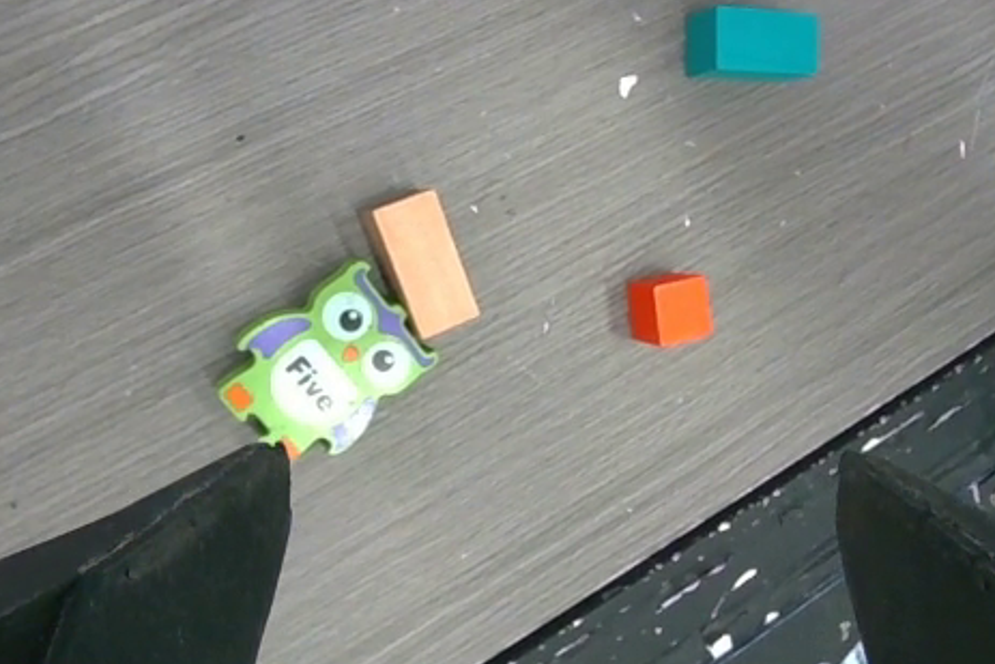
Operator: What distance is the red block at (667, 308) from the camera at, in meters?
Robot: Around 0.375 meters.
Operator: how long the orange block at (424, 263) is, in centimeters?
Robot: Around 5.1 centimeters.
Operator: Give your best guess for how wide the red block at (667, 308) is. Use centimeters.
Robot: Around 3.4 centimeters.
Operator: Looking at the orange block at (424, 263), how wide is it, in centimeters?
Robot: Around 2.8 centimeters.
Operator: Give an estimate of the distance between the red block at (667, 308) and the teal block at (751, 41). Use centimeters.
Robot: Around 11.3 centimeters.
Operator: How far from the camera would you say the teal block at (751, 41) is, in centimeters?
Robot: Around 37.4 centimeters.
